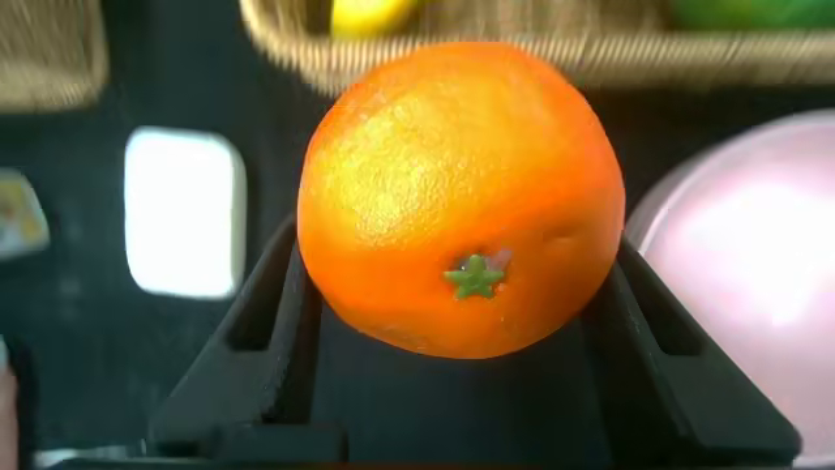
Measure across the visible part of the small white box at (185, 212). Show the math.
Physical span ≈ 6.3 cm
Opposite edges: (126, 211), (245, 214)
Apparent span = √((245 − 126)² + (214 − 211)²) = 119 px
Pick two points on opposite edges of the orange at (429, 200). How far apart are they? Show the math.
Physical span ≈ 7.2 cm
Opposite edges: (299, 200), (624, 200)
Apparent span = 624 − 299 = 325 px
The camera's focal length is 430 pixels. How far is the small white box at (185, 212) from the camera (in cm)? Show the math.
Depth = focal length × physical span / apparent span = 430 × 6.3 / 119 = 22.8 cm
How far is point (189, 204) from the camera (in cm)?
22.9
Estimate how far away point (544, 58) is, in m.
0.166
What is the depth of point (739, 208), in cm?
24.0
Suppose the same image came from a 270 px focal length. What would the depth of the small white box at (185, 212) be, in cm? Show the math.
Depth = focal length × physical span / apparent span = 270 × 6.3 / 119 = 14.3 cm
